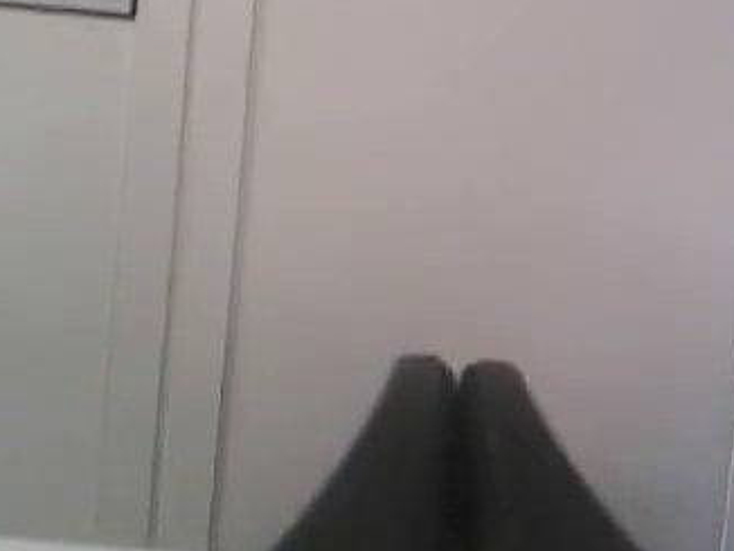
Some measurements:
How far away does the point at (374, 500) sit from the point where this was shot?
90mm

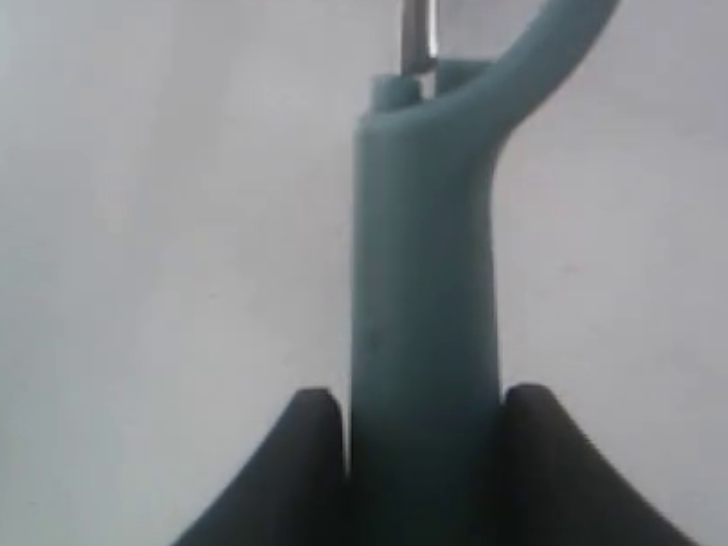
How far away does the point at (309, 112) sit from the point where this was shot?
248mm

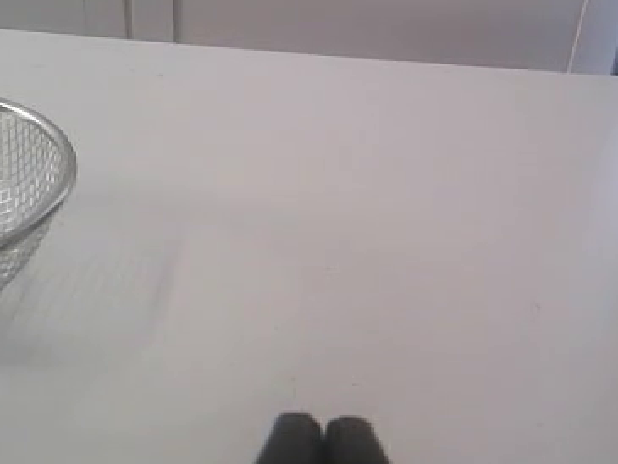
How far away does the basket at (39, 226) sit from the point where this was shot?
354mm

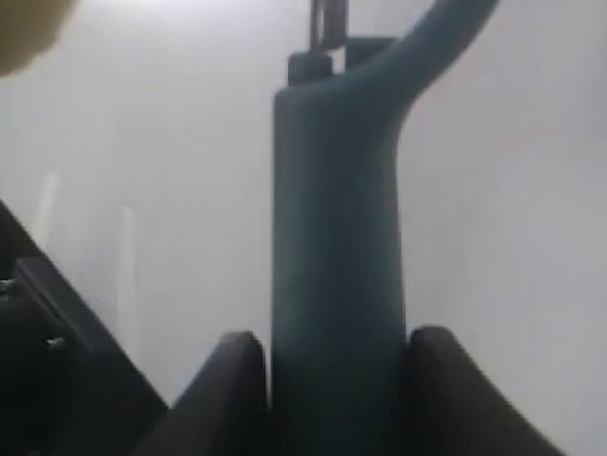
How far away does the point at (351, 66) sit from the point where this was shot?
112mm

